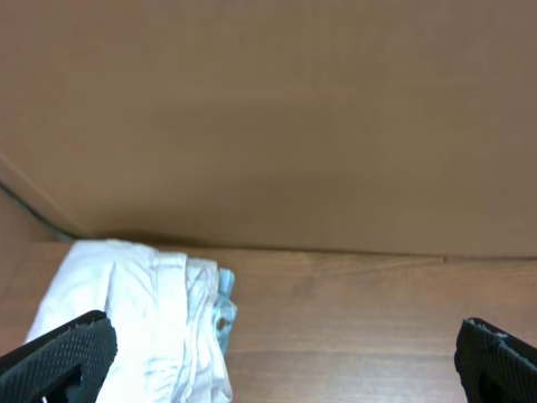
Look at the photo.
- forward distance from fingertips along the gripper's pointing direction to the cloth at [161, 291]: 31.7 centimeters
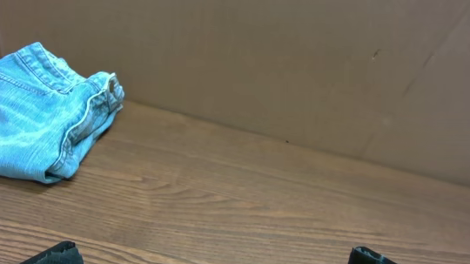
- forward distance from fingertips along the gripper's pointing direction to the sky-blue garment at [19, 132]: 27.3 centimeters
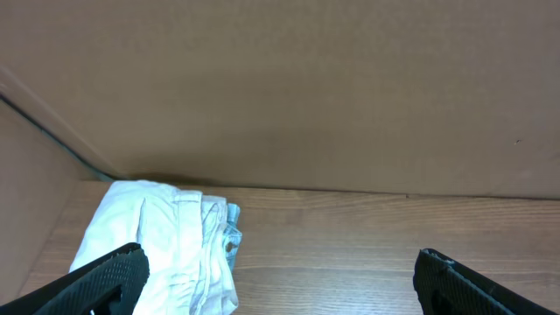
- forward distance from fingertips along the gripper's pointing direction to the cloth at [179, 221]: 31.4 centimeters
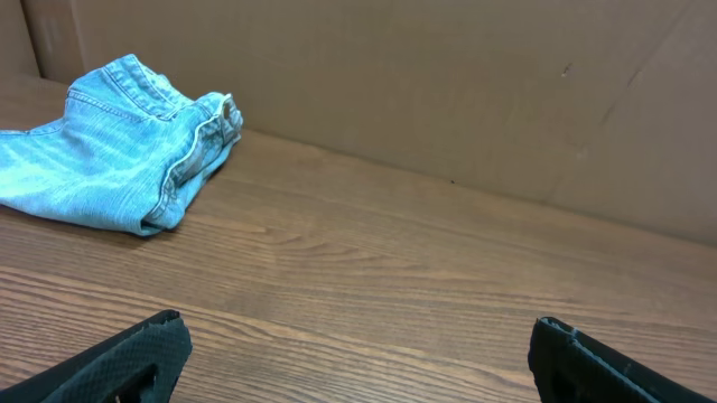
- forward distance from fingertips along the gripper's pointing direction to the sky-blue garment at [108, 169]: 27.3 centimeters
